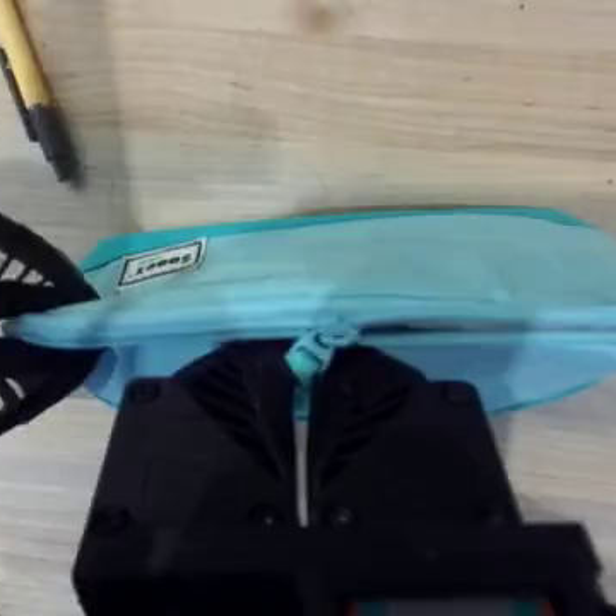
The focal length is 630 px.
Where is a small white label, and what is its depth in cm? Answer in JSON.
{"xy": [146, 266], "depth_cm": 23.5}
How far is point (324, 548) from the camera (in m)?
0.10
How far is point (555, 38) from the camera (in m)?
0.26
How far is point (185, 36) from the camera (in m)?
0.27
